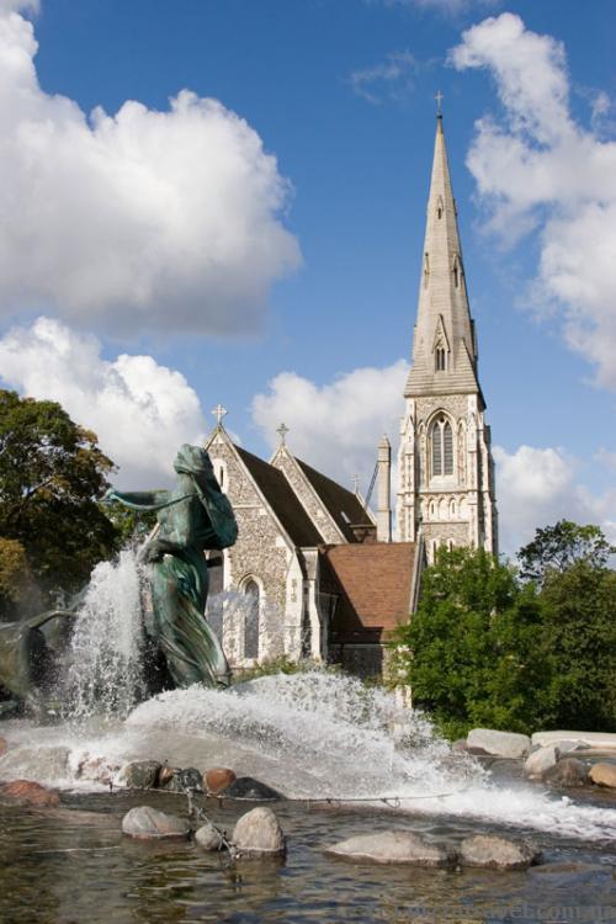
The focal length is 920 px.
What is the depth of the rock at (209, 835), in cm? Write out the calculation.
Opposite edges: (194, 836), (223, 836)
Actual span ≈ 26.9 cm
Span in pixels = 223 - 194 = 29 px
Depth = focal length · actual span / span in pixels = 920 · 26.9 / 29 = 853.4 cm
